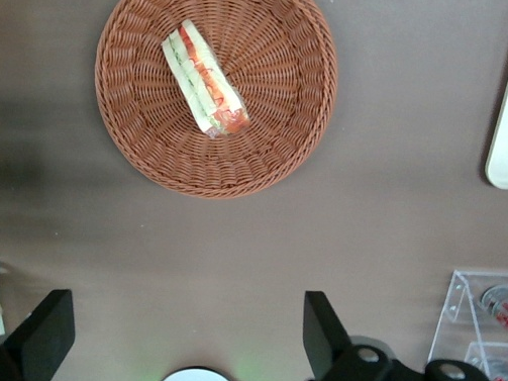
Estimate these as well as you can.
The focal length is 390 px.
From the wrist camera's point of view, how high or low is the reddish-brown wicker basket at <289, 140> relative to the gripper's aim? Answer in a sentence. -> In the wrist view, the vertical jog that puts the tool tip in line with the reddish-brown wicker basket at <289, 140> is 3 cm up.
Where in the image do you see a sandwich, and how far from the camera (in cm)? -> <205, 78>, 44 cm
